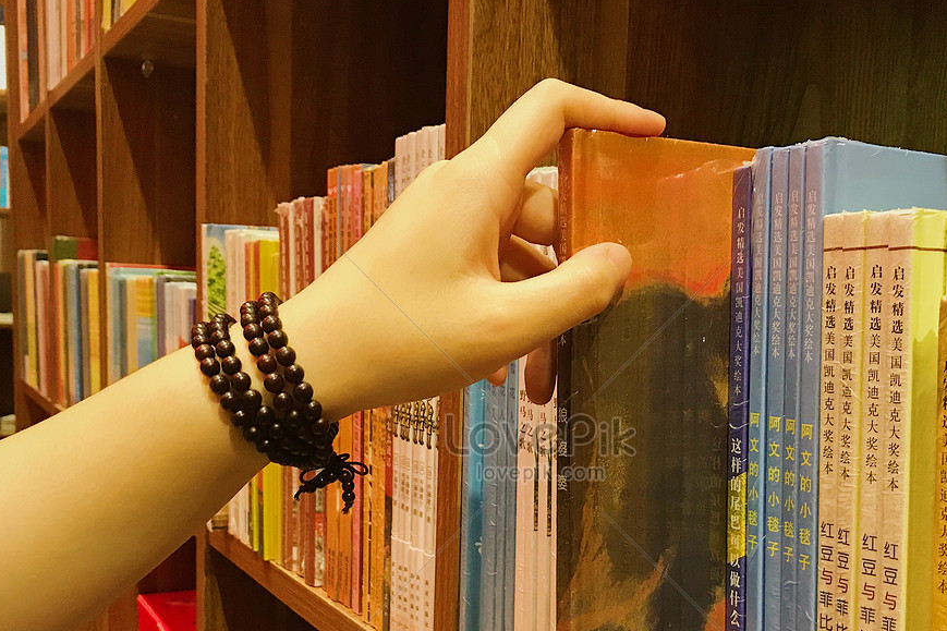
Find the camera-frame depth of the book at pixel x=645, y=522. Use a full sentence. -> The distance between the lens and the book at pixel x=645, y=522 is 585 mm.
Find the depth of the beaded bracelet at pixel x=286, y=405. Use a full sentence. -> The distance between the lens and the beaded bracelet at pixel x=286, y=405 is 620 mm.
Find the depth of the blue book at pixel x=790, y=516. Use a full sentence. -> The distance between the lens and the blue book at pixel x=790, y=516 is 568 mm.
